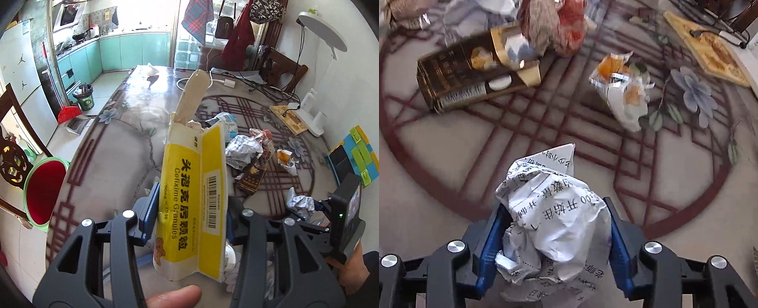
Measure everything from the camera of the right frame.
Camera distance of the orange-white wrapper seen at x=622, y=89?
roughly 0.147 m
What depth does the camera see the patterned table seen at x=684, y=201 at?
roughly 0.165 m
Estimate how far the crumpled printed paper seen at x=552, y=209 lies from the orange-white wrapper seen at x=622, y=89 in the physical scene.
roughly 0.099 m
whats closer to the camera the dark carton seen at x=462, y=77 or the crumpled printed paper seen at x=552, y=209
the crumpled printed paper
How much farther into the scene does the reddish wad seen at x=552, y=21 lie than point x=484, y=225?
roughly 0.061 m
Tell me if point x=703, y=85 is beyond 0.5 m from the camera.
no
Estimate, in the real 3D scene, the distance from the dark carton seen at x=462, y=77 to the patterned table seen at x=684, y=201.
roughly 0.194 m
